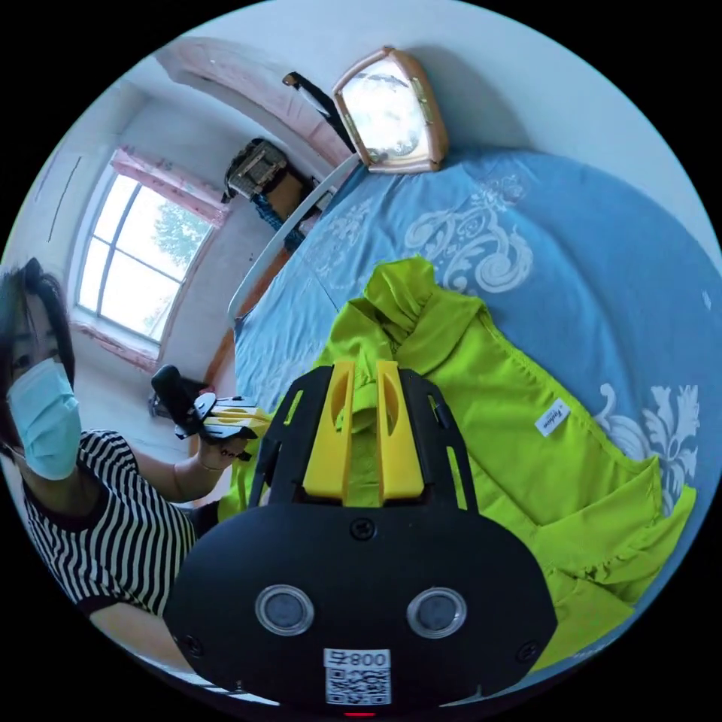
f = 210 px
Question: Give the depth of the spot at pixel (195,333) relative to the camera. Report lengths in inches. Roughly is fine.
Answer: 106 inches

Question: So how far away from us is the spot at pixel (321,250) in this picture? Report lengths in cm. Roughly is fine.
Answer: 60 centimeters

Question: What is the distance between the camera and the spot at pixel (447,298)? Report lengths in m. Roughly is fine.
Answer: 0.25 meters

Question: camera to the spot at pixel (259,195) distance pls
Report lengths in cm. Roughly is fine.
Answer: 149 centimeters

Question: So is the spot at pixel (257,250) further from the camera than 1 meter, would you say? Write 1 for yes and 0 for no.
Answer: 1

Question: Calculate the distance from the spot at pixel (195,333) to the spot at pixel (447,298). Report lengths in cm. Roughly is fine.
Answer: 372 centimeters

